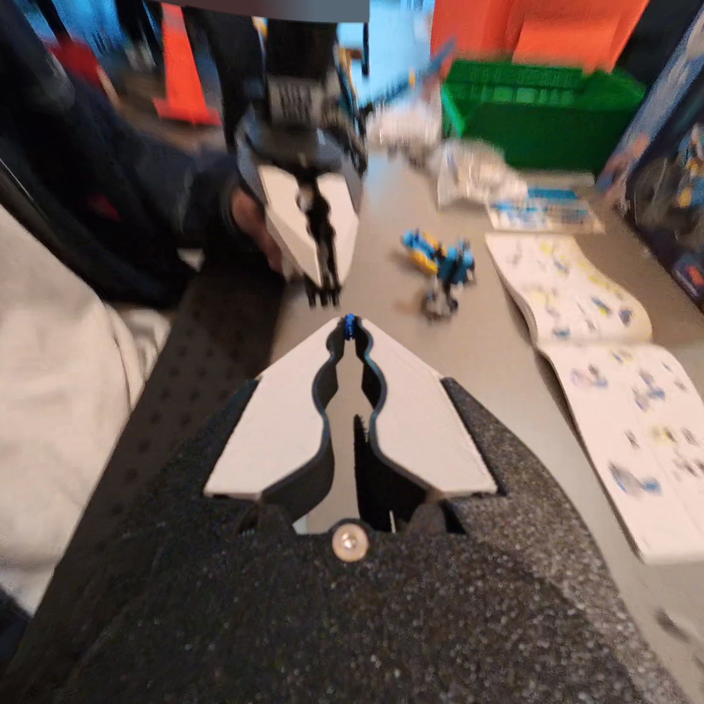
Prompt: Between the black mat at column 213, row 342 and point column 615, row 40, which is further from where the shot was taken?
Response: point column 615, row 40

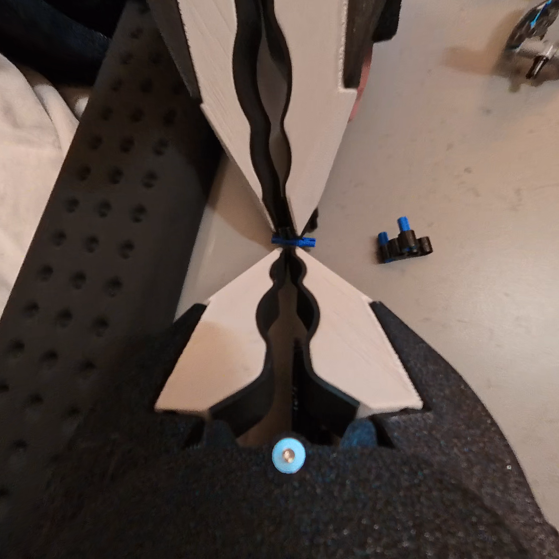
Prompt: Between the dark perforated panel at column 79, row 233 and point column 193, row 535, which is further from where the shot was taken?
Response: the dark perforated panel at column 79, row 233

